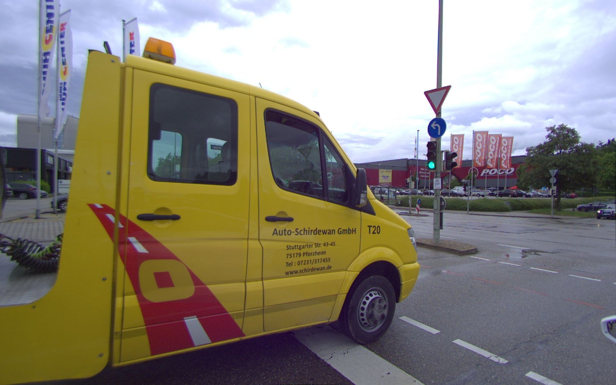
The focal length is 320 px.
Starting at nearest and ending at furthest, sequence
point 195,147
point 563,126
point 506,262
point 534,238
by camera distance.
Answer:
1. point 195,147
2. point 506,262
3. point 534,238
4. point 563,126

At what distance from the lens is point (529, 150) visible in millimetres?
37294

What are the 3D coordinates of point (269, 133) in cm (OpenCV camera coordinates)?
(-33, -48, 256)

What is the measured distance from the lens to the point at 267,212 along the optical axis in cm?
247

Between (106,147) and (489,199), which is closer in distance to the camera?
(106,147)

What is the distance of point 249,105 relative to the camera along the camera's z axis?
245 cm

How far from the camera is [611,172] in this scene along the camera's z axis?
47.3 m

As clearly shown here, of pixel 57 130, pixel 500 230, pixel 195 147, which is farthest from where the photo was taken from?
pixel 500 230

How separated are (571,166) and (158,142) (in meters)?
42.1

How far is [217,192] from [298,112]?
3.26 feet

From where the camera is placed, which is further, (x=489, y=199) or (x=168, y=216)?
(x=489, y=199)

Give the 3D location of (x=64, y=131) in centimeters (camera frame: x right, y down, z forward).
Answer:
(-142, -35, 182)

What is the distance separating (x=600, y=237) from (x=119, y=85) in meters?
17.4

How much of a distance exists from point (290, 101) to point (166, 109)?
3.17 feet

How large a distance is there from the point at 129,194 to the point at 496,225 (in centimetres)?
1936

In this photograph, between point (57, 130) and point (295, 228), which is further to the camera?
point (295, 228)

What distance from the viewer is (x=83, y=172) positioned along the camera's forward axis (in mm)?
1903

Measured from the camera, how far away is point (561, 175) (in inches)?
1345

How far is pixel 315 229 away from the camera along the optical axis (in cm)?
274

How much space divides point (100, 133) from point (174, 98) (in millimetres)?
536

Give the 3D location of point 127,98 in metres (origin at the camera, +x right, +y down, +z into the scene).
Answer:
(-1.19, -0.60, 2.06)

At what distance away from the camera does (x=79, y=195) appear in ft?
6.07

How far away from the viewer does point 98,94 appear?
1.92 meters
